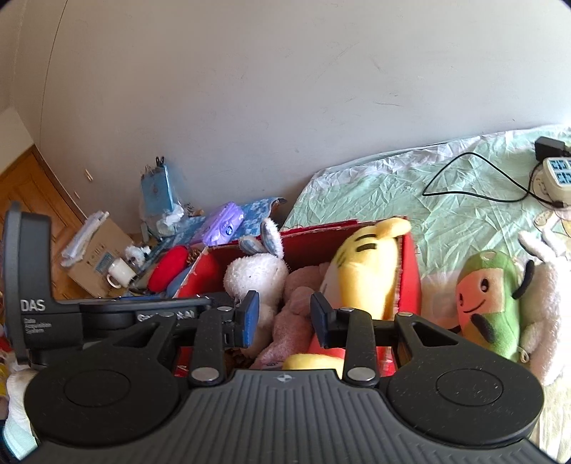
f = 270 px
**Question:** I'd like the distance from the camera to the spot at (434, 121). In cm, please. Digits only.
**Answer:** 50.6

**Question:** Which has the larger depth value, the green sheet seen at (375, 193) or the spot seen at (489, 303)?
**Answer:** green sheet

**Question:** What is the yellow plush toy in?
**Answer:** In a red box

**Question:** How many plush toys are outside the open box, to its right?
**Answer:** Two plush toys

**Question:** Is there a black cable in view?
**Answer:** Yes, a black cable is in view at the upper right.

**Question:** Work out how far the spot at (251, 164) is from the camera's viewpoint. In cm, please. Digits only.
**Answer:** 82.5

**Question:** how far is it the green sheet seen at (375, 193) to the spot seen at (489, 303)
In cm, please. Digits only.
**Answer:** 37.2

